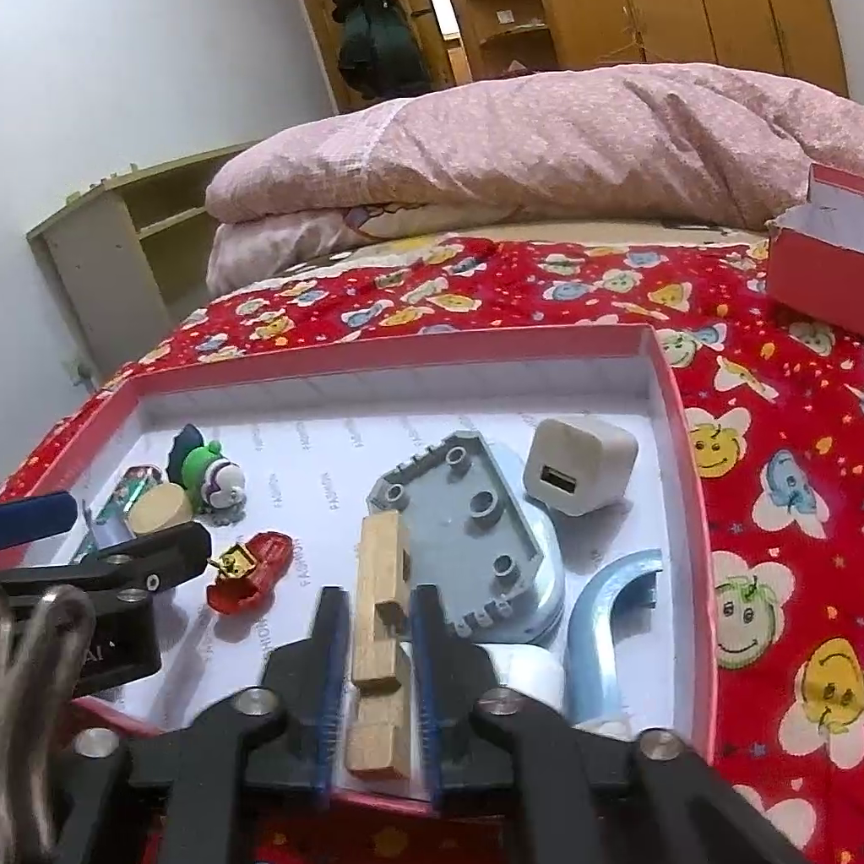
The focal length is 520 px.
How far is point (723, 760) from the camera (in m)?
0.098
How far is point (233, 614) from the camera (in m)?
0.171
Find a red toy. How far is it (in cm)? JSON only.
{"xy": [248, 570], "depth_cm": 17.2}
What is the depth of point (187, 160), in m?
1.224
